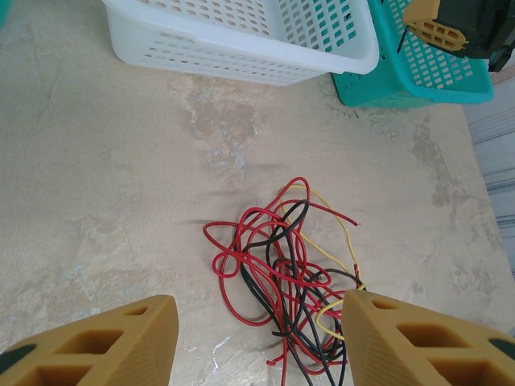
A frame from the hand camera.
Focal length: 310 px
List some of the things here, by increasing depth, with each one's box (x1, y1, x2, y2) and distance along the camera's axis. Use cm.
white plastic basket: [104, 0, 378, 85]; 22.7 cm
red wire: [203, 177, 358, 386]; 28.9 cm
black wire: [240, 199, 362, 386]; 32.6 cm
teal plastic basket: [333, 0, 493, 108]; 52.0 cm

